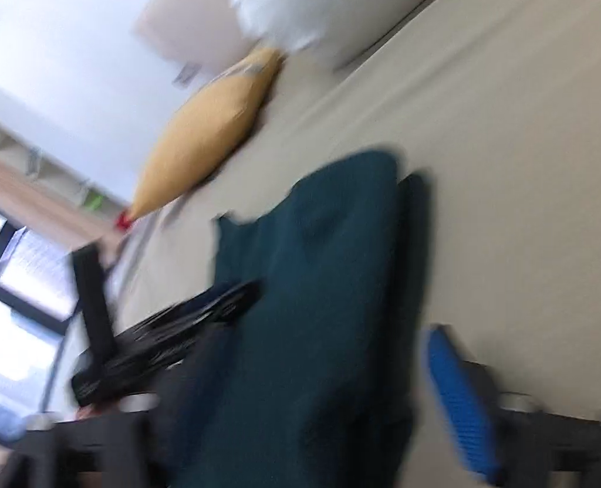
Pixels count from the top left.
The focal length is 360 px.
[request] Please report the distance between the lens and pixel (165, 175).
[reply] about 72.8 centimetres
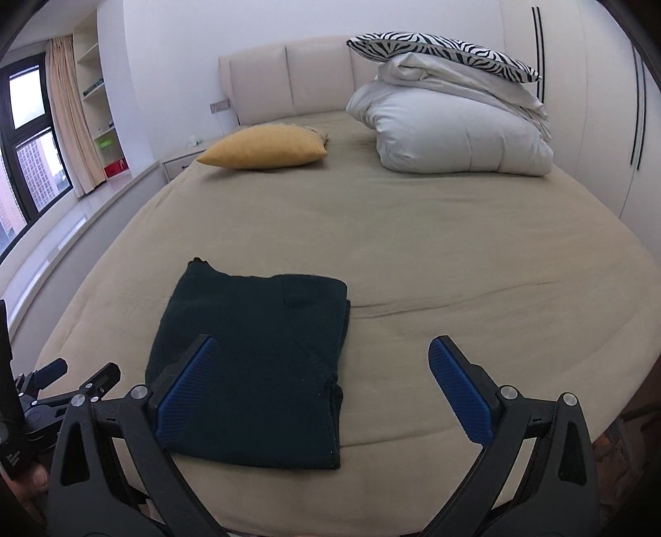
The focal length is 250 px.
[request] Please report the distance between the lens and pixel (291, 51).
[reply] about 144.2 centimetres
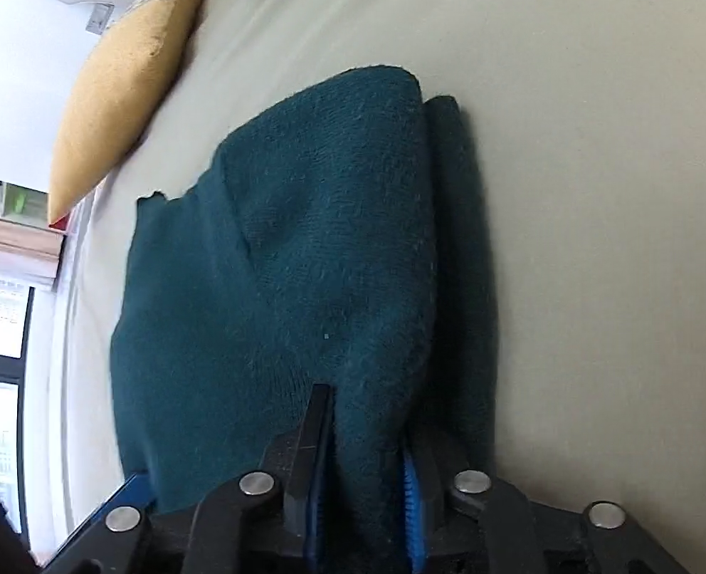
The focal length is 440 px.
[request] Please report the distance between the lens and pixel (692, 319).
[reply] about 7.3 centimetres
